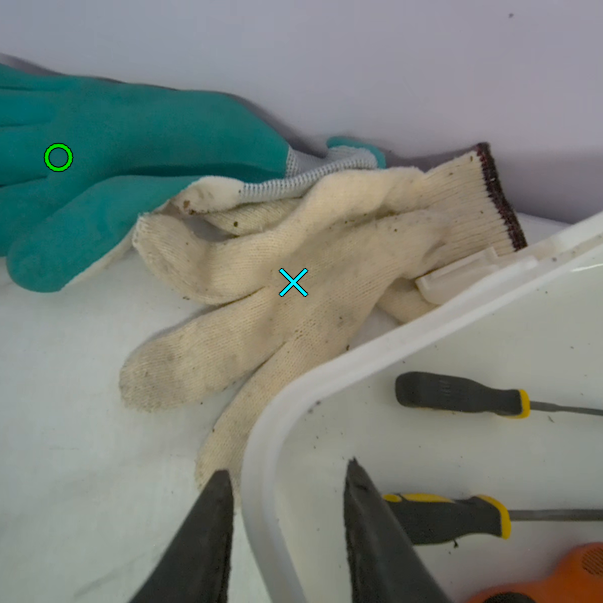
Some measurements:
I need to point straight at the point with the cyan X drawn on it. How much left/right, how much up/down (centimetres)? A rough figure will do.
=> You'd go 0 cm to the right and 2 cm up.
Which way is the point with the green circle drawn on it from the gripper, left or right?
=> The point with the green circle drawn on it? left.
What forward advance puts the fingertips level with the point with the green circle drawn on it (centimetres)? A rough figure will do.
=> 9 cm ahead.
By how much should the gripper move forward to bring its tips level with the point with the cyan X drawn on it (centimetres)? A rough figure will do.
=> Roughly 8 cm ahead of the tips.
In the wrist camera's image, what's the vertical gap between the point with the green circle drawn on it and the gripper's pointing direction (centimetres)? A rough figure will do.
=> Estimate: 7 cm up.
